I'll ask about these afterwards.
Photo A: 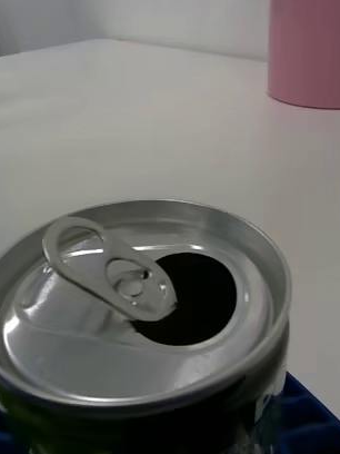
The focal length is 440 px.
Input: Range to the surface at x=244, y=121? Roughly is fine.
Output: 0.45 m.
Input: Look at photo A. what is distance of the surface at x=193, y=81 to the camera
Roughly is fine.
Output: 0.61 m.
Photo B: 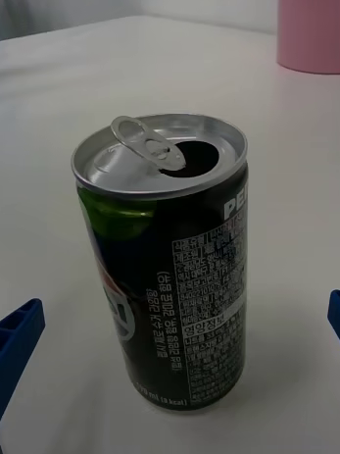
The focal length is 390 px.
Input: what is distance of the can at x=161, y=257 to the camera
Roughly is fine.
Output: 0.11 m.
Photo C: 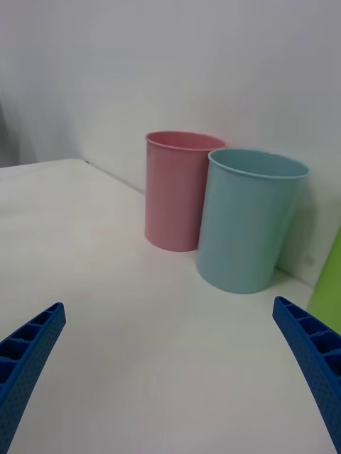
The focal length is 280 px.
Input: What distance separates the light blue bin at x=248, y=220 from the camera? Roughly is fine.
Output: 0.43 m.
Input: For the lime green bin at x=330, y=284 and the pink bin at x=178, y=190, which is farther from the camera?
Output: The pink bin.
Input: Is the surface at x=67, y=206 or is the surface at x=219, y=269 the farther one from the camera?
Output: The surface at x=67, y=206.
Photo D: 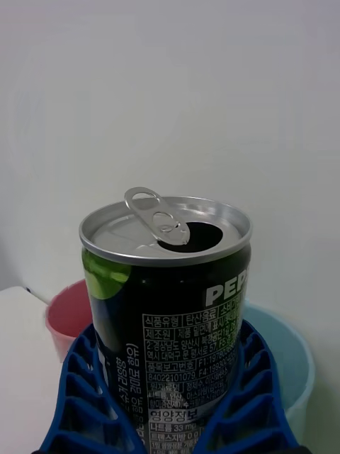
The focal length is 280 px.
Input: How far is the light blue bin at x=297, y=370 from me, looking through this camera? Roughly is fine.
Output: 0.26 m.
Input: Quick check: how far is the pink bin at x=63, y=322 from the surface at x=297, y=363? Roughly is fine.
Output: 0.29 m.
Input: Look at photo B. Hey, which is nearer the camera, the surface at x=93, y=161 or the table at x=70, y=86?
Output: The surface at x=93, y=161.
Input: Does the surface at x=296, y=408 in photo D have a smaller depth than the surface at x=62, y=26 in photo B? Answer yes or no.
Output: Yes.
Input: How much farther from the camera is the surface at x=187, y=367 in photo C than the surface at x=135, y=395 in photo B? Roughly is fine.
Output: 0.20 m.
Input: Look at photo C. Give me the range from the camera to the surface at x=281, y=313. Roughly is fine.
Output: 0.13 m.
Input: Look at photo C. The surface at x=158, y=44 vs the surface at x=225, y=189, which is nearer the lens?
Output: The surface at x=225, y=189.
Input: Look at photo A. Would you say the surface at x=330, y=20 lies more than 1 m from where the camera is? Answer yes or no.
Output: No.
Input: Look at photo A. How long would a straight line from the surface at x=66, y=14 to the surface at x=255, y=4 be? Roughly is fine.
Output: 0.62 m.
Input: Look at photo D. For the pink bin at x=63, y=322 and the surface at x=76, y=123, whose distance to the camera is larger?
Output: The surface at x=76, y=123.
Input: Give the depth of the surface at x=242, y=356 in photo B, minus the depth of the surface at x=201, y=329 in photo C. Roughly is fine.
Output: -0.26 m.
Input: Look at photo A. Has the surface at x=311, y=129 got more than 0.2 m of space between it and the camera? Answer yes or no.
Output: Yes.
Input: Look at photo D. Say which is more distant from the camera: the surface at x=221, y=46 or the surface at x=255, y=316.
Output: The surface at x=255, y=316.
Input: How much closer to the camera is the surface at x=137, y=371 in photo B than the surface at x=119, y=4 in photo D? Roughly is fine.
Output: 0.18 m.
